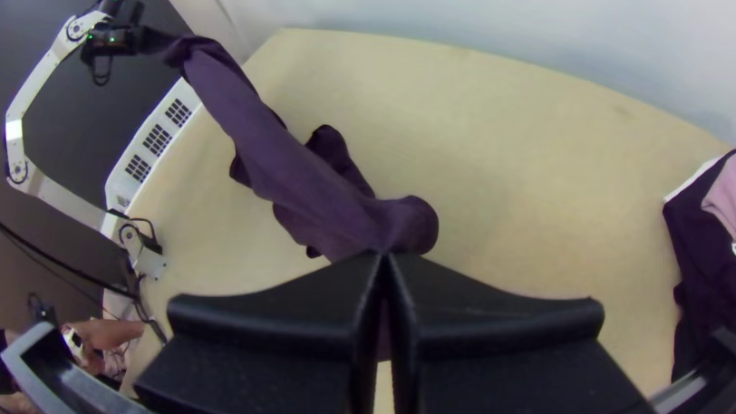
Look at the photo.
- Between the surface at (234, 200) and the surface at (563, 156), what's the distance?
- 53.5 centimeters.
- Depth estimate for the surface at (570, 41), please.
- 38.4 centimeters.
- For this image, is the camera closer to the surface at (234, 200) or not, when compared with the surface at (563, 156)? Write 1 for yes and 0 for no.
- 0
